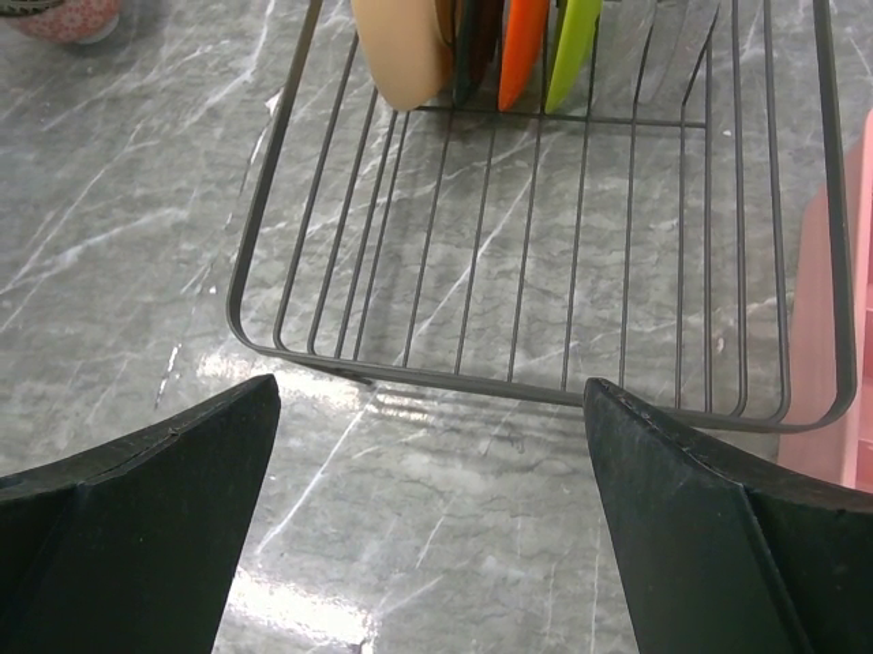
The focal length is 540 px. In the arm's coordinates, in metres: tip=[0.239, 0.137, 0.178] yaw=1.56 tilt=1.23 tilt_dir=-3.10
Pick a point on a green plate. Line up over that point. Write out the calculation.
Green plate: at (580, 26)
Going straight down, the gripper lands at: (483, 458)
Offset right in the image ≈ 0.064 m
Offset up in the image ≈ 0.212 m
Image right, in the arm's axes = (cos(yaw), sin(yaw)) = (cos(1.56), sin(1.56)) = (0.011, 1.000)
Image up, in the arm's axes = (-sin(yaw), cos(yaw)) = (-1.000, 0.011)
Move = offset right * image right + offset up * image up = 0.064 * (0.011, 1.000) + 0.212 * (-1.000, 0.011) = (-0.211, 0.066) m
Target = tip + move = (0.239, 0.137) + (-0.211, 0.066) = (0.028, 0.203) m
Length of the move = sqrt((-0.211)^2 + 0.066^2) = 0.221 m
Lined up already (within 0.02 m)? 0.221 >= 0.02, so no
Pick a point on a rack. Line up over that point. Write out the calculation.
Rack: at (523, 252)
Going straight down, the gripper lands at: (483, 458)
Offset right in the image ≈ 0.029 m
Offset up in the image ≈ 0.131 m
Image right, in the arm's axes = (cos(yaw), sin(yaw)) = (cos(1.56), sin(1.56)) = (0.011, 1.000)
Image up, in the arm's axes = (-sin(yaw), cos(yaw)) = (-1.000, 0.011)
Move = offset right * image right + offset up * image up = 0.029 * (0.011, 1.000) + 0.131 * (-1.000, 0.011) = (-0.131, 0.030) m
Target = tip + move = (0.239, 0.137) + (-0.131, 0.030) = (0.108, 0.167) m
Length of the move = sqrt((-0.131)^2 + 0.030^2) = 0.134 m
Lined up already (within 0.02 m)? 0.134 >= 0.02, so no
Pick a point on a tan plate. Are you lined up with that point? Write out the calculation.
Tan plate: at (407, 53)
Going straight down, the gripper lands at: (483, 458)
Offset right in the image ≈ -0.028 m
Offset up in the image ≈ 0.200 m
Image right, in the arm's axes = (cos(yaw), sin(yaw)) = (cos(1.56), sin(1.56)) = (0.011, 1.000)
Image up, in the arm's axes = (-sin(yaw), cos(yaw)) = (-1.000, 0.011)
Move = offset right * image right + offset up * image up = -0.028 * (0.011, 1.000) + 0.200 * (-1.000, 0.011) = (-0.200, -0.026) m
Target = tip + move = (0.239, 0.137) + (-0.200, -0.026) = (0.039, 0.111) m
Length of the move = sqrt((-0.200)^2 + (-0.026)^2) = 0.202 m
Lined up (within 0.02 m)? 0.202 >= 0.02, so no
